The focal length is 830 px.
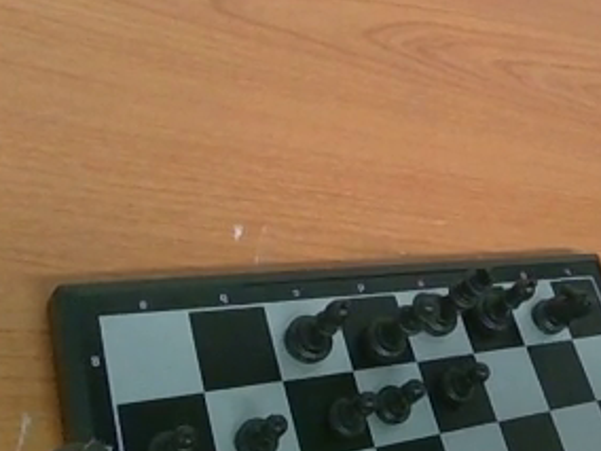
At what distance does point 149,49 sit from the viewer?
399 mm

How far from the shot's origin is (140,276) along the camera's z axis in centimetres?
33.9

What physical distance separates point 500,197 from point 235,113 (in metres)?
0.154

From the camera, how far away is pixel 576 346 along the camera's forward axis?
395mm

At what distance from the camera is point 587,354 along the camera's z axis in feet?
1.298

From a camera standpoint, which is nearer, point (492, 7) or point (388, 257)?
point (388, 257)

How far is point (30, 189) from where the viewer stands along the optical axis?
33.9 centimetres

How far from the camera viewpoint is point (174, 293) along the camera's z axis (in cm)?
32.3

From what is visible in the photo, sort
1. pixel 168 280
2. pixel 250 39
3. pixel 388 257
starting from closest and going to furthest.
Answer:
pixel 168 280
pixel 388 257
pixel 250 39

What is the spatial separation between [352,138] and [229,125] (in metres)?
0.067

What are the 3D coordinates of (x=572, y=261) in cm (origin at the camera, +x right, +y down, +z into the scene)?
(14.4, 1.9, 42.7)

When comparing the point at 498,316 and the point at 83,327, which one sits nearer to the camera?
the point at 83,327

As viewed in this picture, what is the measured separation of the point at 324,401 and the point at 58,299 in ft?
0.346

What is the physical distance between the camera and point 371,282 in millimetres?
363

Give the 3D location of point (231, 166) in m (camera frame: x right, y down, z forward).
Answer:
(-0.031, -0.027, 0.385)

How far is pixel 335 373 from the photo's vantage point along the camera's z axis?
1.094 feet

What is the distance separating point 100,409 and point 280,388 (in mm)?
67

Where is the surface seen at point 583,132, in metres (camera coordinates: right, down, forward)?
(0.182, -0.060, 0.515)

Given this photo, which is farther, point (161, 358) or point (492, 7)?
point (492, 7)

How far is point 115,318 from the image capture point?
1.013ft

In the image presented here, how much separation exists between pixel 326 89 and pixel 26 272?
0.185 metres

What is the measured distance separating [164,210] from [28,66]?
85mm

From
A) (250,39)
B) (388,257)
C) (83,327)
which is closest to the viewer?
(83,327)
